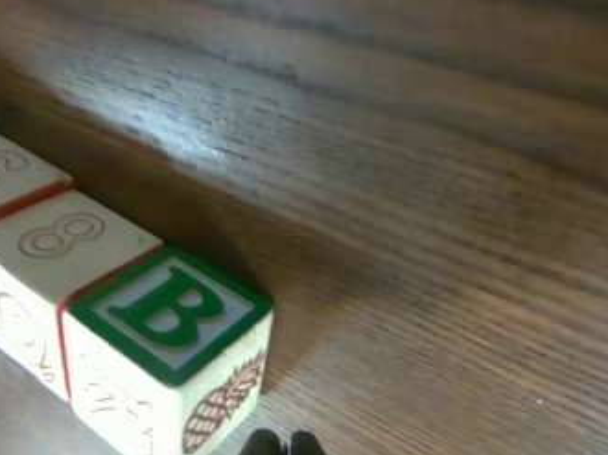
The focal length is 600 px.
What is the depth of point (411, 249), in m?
0.095
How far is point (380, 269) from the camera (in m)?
0.101
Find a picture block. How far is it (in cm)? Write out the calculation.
Pixel: (168, 326)
Endpoints: (94, 426), (237, 282)
Size in pixels = √((237 − 94)² + (426 − 282)²) = 203 px
True size ≈ 4.0 cm
Distance from the camera = focal length × true size / size in pixels = 600 × 4.0 / 203 = 11.8 cm
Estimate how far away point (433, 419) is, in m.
0.107
